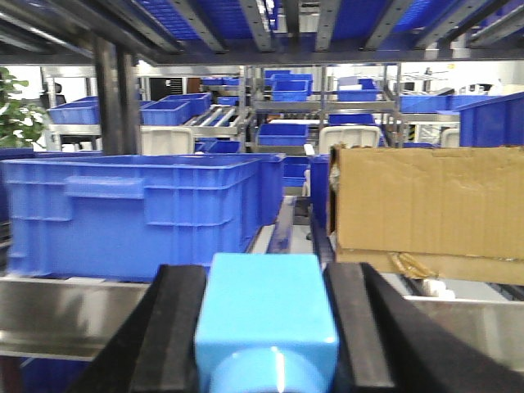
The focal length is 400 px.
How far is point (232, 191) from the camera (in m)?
0.549
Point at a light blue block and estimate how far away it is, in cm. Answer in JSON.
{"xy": [268, 316], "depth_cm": 8.8}
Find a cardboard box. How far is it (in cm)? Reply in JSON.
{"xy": [426, 209], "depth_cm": 59.3}
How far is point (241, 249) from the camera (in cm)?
65.4
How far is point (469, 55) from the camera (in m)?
1.077
